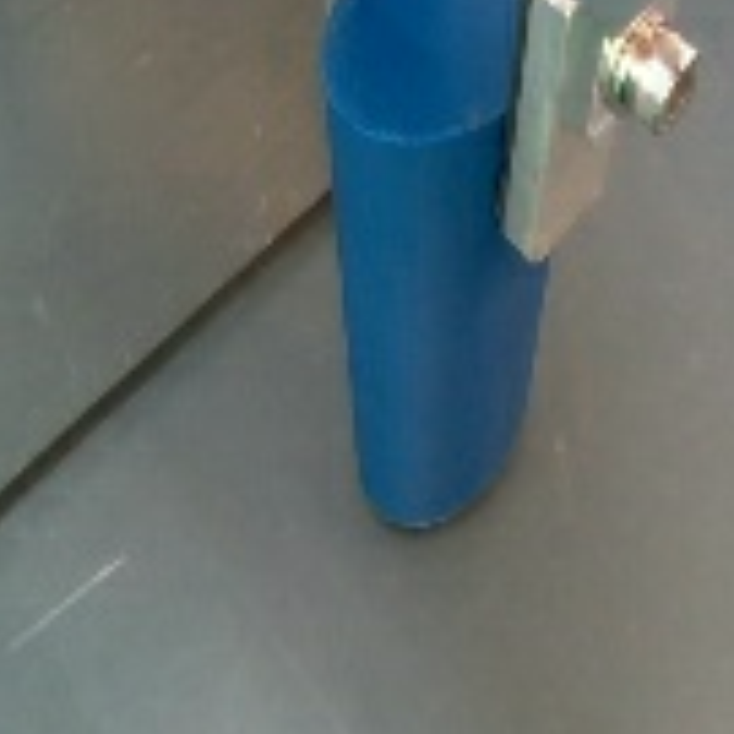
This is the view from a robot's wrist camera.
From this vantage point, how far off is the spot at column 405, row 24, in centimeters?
13.9 cm

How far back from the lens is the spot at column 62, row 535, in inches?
8.7 in

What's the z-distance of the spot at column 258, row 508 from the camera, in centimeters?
22.0 cm

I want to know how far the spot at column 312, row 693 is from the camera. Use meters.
0.199 m

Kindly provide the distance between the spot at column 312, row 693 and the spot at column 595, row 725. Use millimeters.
64 mm

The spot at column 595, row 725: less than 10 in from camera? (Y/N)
Y

